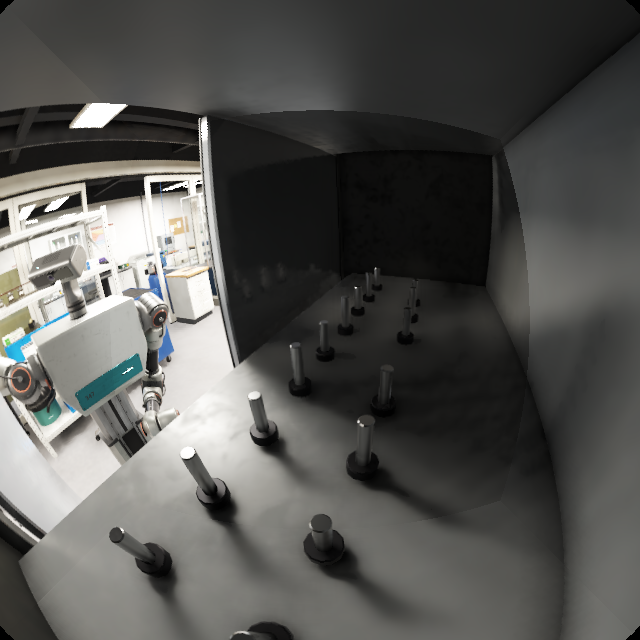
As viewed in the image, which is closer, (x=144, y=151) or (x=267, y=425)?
(x=267, y=425)

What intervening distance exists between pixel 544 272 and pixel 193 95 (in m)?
0.474

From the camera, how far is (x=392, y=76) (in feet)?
0.632

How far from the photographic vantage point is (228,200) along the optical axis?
13.04 inches

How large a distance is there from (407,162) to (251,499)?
75.5cm

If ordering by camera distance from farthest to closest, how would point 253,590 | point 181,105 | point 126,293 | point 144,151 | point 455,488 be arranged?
1. point 144,151
2. point 126,293
3. point 181,105
4. point 455,488
5. point 253,590

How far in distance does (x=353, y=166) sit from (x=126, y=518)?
2.723ft

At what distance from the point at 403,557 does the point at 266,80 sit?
438 millimetres

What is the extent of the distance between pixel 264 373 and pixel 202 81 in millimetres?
357

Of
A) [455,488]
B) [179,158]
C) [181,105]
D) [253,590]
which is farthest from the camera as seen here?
[179,158]

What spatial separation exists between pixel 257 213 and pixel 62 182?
374.4 centimetres

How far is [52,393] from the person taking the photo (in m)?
1.602

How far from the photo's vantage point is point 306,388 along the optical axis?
0.296 m

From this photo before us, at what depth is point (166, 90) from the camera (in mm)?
168

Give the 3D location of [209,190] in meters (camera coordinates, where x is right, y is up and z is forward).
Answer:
(-0.145, 0.170, 0.301)

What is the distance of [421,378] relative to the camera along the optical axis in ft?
1.028

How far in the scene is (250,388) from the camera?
31.6cm

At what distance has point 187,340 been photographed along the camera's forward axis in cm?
359.9

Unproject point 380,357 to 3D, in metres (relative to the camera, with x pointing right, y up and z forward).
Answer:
(0.085, -0.053, 0.365)

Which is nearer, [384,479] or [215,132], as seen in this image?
[384,479]

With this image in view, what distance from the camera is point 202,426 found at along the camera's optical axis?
0.833 ft

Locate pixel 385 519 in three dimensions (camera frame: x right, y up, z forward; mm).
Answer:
(49, -149, 157)

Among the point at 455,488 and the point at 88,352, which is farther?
the point at 88,352
